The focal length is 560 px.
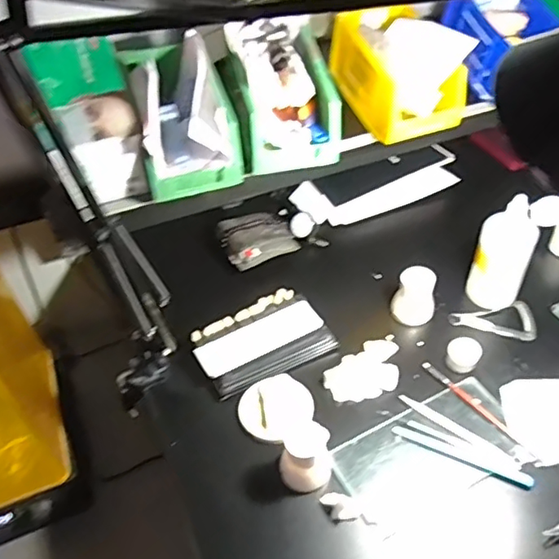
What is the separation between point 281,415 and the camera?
0.62 m

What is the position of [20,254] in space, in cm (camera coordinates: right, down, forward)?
(-36.1, -3.5, 78.5)

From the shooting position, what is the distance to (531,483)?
562mm

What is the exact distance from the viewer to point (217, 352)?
67.5cm

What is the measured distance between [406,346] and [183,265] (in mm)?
335

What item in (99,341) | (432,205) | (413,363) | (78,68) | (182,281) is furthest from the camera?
(99,341)

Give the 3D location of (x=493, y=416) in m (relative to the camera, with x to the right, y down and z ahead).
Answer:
(0.235, 0.151, 0.618)

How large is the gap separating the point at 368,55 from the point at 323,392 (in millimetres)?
394

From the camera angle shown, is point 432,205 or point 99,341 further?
point 99,341

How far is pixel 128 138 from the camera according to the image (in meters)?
0.56

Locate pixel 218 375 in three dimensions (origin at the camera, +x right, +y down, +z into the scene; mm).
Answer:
(-70, 111, 651)

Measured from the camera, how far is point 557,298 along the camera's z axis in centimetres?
73.8

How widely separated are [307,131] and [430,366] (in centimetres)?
31.1

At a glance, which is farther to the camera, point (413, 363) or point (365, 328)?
point (365, 328)

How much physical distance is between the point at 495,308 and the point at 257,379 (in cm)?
32.9

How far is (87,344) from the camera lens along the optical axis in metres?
1.00

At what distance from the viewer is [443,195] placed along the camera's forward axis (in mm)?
906

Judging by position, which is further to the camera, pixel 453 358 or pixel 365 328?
pixel 365 328

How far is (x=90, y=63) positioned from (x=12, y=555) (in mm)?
603

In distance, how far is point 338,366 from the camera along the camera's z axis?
0.66 m

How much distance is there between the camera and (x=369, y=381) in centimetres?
65.5

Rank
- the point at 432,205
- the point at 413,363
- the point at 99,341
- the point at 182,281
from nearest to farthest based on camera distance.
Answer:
the point at 413,363 → the point at 182,281 → the point at 432,205 → the point at 99,341

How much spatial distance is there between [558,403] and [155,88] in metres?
0.56
